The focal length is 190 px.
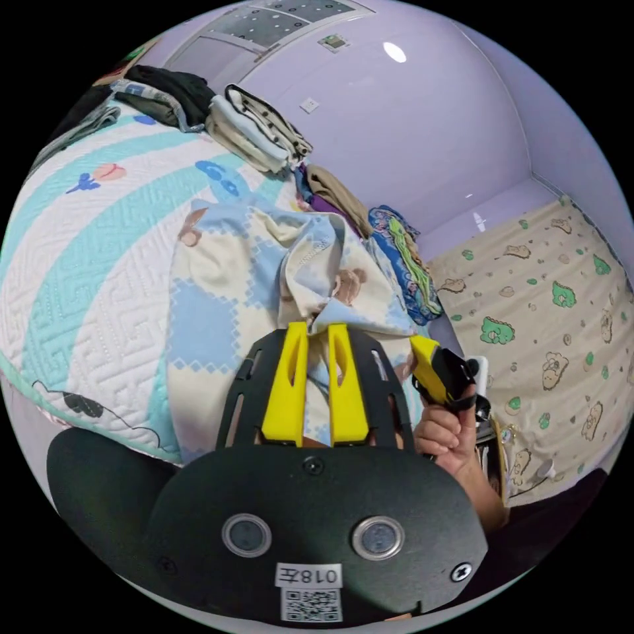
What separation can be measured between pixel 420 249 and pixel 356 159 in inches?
46.48

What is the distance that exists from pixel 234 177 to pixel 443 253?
1944 mm

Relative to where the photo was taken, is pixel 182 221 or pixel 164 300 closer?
pixel 164 300

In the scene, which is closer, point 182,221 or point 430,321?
point 182,221

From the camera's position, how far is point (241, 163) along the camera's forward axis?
41.8 cm

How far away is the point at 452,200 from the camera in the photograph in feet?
4.972

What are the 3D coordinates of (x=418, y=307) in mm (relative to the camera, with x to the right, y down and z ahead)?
(767, -116, 1312)

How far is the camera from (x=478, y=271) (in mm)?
1252

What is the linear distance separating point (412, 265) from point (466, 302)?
58.7 centimetres

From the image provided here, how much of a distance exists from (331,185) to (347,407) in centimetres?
77.7

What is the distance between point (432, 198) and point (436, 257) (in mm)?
699

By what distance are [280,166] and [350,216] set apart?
347 mm

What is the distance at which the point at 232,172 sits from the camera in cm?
36.7

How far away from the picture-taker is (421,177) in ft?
4.478

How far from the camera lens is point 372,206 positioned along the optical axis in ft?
5.455

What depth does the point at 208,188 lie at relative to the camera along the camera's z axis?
273mm

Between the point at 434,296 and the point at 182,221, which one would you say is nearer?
the point at 182,221

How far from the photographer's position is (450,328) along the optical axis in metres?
1.370

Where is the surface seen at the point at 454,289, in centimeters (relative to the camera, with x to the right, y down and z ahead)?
(120.2, -29.2, 138.2)

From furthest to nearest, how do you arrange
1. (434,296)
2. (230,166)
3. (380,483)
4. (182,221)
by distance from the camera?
(434,296), (230,166), (182,221), (380,483)

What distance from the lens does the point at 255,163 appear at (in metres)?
0.458

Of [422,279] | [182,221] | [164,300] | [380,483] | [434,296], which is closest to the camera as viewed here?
[380,483]

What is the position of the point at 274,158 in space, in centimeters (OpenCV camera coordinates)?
(-14.5, -53.4, 45.2)
